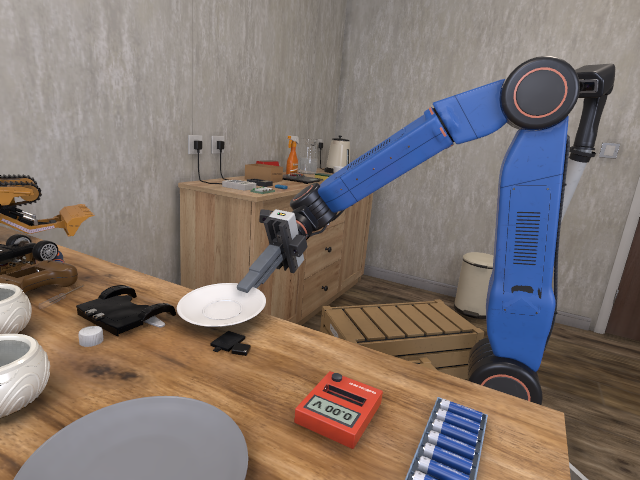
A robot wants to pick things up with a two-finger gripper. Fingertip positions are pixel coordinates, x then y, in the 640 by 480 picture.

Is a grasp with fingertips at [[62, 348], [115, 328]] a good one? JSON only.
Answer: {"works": false, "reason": "blocked"}

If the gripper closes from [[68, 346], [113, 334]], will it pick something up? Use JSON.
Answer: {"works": false, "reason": "blocked"}

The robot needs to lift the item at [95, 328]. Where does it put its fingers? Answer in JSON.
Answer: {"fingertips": [[70, 335], [99, 350]]}

